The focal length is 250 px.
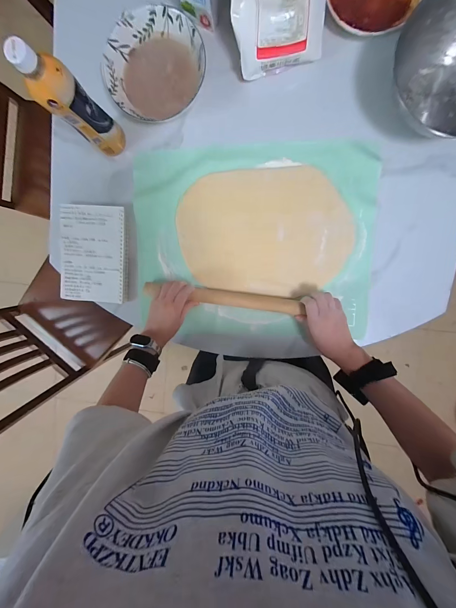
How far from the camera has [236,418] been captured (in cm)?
29.0

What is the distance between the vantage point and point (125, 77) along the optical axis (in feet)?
1.542

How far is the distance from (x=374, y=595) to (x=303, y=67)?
2.220ft

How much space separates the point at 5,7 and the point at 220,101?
1.810 meters

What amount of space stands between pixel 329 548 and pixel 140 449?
186 millimetres

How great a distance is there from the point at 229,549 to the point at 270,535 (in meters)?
0.031

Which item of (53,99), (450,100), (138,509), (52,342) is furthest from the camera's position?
(52,342)

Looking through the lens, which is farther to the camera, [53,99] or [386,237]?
[386,237]

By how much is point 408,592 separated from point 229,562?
116 millimetres

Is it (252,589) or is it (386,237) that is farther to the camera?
(386,237)

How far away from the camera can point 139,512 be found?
22.0 centimetres

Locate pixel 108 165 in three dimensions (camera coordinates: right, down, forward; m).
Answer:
(-0.254, -0.296, 0.536)

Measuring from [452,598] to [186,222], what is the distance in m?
0.555

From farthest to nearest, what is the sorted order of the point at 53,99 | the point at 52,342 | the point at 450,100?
1. the point at 52,342
2. the point at 450,100
3. the point at 53,99

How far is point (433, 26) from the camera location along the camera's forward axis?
387 millimetres

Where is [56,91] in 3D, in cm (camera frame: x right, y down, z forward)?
(-23.9, -29.6, 35.1)

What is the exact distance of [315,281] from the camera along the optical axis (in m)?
0.503

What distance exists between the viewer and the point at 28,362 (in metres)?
0.815

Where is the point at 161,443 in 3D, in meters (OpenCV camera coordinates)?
(-0.075, 0.158, 0.285)

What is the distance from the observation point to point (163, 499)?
22.1 centimetres

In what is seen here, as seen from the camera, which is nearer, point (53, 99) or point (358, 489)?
point (358, 489)

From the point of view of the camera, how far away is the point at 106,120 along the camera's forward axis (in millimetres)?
450

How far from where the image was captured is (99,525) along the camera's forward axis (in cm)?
19.4
